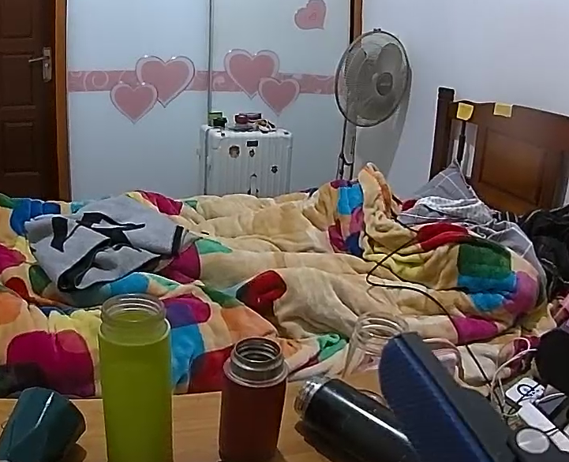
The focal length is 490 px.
**I need to know: is the black flask seen at (x=369, y=443) nearer the camera than the colourful quilt seen at (x=180, y=266) is? Reply YES or NO.**
YES.

**From where the camera sits, does the red-brown bottle seen at (x=252, y=400) lie nearer than the point at (x=177, y=343)? Reply YES or NO.**
YES.

**Is it the dark green faceted cup seen at (x=38, y=435) or the point at (x=150, y=46) that's closer to the camera?**
The dark green faceted cup seen at (x=38, y=435).

**does the green bottle seen at (x=136, y=388) sit further than 200 mm away from the lens
Reply YES or NO.**
YES.

